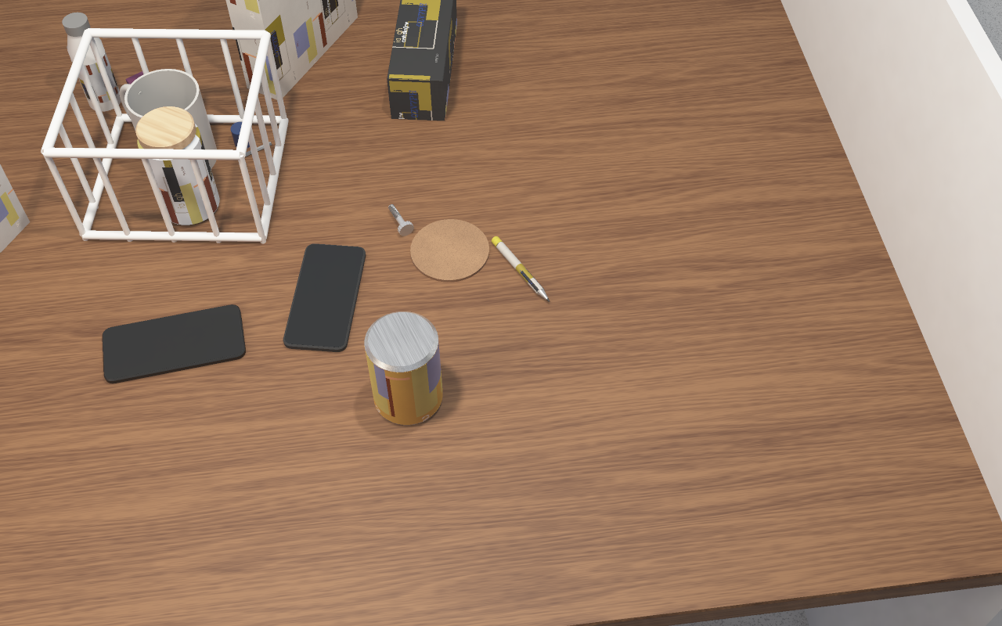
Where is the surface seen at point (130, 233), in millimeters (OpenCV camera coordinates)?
(-438, -94, 1330)

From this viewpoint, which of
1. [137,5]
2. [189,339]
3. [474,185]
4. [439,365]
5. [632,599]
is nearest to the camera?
[632,599]

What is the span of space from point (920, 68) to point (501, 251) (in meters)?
0.499

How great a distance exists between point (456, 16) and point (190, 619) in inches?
34.98

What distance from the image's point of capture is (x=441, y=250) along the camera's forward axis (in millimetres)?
1325

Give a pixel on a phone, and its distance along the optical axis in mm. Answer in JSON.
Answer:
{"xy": [173, 343], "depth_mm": 1241}

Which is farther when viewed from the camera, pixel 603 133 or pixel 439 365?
pixel 603 133

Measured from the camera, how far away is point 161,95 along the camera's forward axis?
1.385m

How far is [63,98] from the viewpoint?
1267mm

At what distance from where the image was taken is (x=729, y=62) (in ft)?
5.003

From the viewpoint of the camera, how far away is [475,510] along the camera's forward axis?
3.709 ft

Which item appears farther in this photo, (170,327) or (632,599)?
(170,327)

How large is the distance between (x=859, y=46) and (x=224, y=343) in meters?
0.822

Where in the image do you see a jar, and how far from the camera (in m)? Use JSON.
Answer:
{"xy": [178, 172], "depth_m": 1.276}

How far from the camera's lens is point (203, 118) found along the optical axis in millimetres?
1356

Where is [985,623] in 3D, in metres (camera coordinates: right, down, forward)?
(0.508, 0.325, 1.178)

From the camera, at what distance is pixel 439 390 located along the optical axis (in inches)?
46.31

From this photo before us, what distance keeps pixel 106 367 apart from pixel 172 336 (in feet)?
0.252

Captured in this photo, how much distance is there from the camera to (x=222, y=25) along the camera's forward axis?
5.154 ft
